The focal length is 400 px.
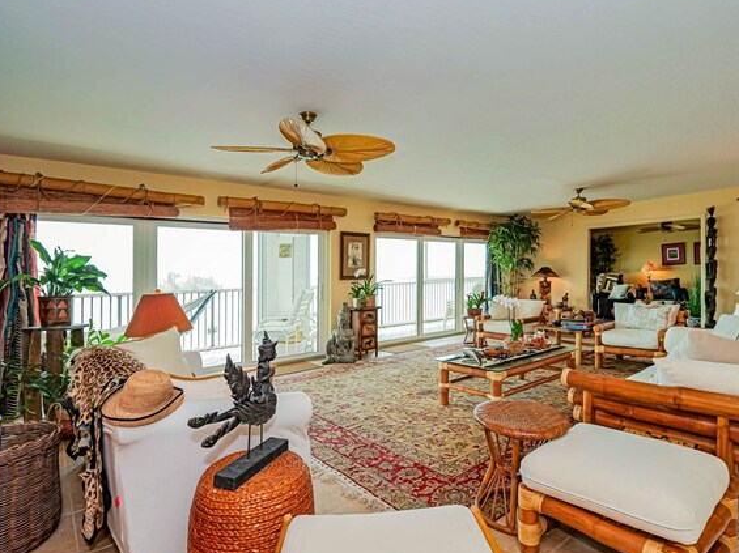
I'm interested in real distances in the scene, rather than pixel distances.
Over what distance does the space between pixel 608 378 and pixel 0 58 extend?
3.39m

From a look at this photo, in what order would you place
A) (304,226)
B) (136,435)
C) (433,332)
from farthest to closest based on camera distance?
(433,332)
(304,226)
(136,435)

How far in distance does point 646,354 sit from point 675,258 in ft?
16.0

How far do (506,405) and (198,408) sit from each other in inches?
55.7

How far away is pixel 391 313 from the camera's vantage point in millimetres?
7307

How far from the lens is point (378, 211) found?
622cm

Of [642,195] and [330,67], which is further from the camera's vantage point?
[642,195]

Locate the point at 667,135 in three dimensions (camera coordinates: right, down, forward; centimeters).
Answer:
(237, -112, 312)

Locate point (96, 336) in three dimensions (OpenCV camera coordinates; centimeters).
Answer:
(-218, 48, 331)

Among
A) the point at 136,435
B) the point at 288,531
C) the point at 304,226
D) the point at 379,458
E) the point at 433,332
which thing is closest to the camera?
the point at 288,531

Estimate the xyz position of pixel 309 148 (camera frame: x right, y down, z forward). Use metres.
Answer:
(-0.36, -0.79, 2.50)

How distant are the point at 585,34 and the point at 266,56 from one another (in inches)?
59.2

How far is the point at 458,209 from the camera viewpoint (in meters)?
7.07

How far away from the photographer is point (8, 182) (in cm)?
353

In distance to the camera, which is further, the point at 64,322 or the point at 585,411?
the point at 64,322

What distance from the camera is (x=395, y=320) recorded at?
291 inches

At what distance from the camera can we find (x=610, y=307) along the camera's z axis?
7.52 m

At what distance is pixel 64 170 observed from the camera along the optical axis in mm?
3892

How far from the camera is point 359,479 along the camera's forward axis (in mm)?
2336

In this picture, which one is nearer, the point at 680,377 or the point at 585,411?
the point at 680,377

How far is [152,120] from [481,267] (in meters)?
6.44

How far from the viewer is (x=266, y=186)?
5.07 meters

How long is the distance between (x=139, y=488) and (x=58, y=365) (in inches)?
71.1
